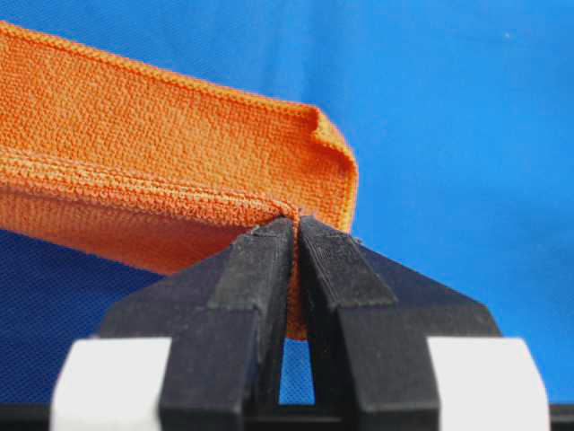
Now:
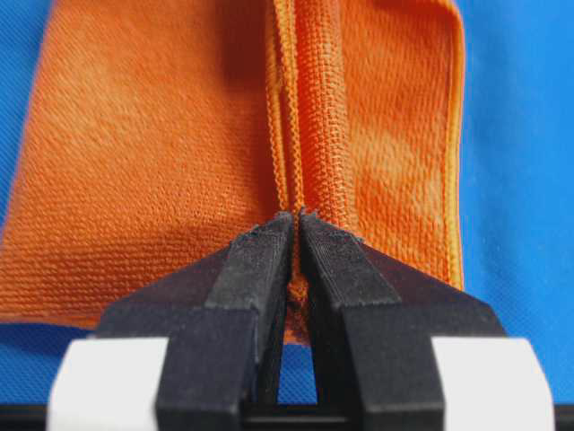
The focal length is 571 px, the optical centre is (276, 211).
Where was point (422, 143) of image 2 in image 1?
hidden
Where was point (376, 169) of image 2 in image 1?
hidden
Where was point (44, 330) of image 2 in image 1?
out of view
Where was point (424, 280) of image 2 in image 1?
on the gripper
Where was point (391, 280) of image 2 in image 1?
on the gripper
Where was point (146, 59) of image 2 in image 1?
out of view
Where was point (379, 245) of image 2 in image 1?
hidden
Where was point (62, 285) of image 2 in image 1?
out of view
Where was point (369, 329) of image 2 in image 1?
on the gripper
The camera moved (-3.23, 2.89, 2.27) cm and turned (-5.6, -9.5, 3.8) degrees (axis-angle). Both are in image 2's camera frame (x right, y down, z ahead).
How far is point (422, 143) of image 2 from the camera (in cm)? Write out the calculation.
Match in image 1: hidden, so can't triangulate
Depth by eye ≈ 19.0 cm
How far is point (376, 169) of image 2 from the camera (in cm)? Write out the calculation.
Match in image 1: hidden, so can't triangulate
Depth by eye ≈ 18.6 cm
